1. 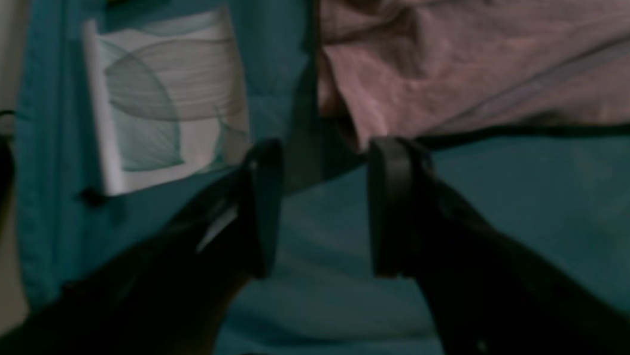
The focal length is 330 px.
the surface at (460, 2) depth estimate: 24.5 cm
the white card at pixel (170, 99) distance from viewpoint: 25.0 cm
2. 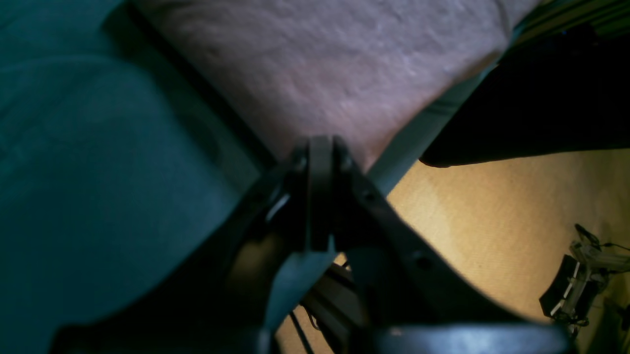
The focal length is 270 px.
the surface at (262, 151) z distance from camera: 17.3 cm
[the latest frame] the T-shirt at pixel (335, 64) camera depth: 15.0 cm
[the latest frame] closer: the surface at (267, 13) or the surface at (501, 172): the surface at (267, 13)
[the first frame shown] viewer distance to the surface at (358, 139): 21.7 cm
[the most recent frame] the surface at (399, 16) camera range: 15.6 cm
